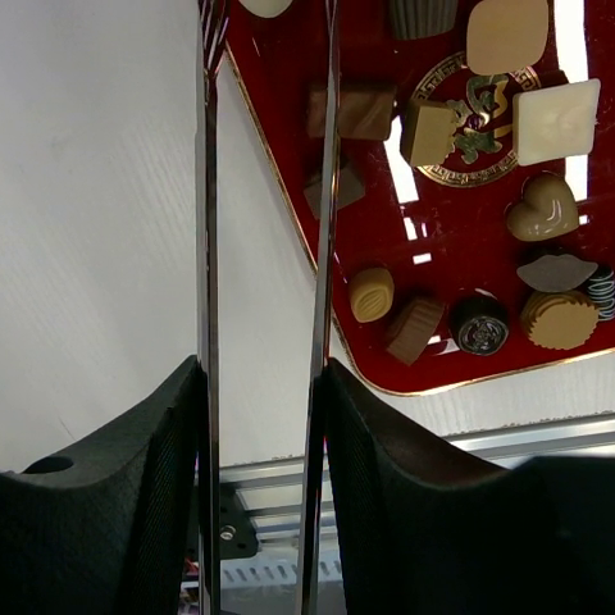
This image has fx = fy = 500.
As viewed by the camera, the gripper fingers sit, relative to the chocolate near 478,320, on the left.
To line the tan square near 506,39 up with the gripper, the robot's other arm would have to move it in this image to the left.
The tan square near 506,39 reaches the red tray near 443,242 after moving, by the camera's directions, 0.5 cm to the left, 6.7 cm down and 5.4 cm forward.
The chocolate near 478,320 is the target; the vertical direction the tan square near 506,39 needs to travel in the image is down.
